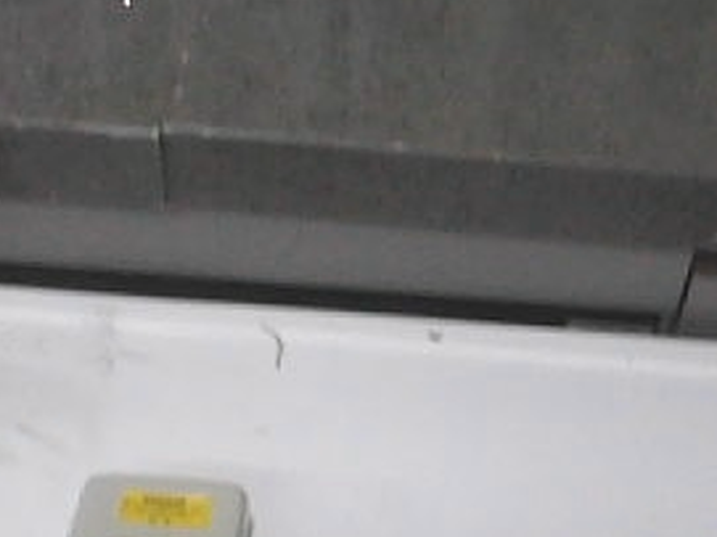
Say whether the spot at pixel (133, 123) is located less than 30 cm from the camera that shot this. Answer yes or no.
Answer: No
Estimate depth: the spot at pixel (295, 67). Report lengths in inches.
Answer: 22.0 in
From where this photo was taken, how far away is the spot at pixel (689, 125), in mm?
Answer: 539 mm
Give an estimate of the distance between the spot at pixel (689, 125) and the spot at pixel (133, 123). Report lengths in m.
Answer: 0.224 m
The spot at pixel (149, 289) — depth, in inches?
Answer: 23.1 in
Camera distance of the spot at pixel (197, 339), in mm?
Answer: 559 mm
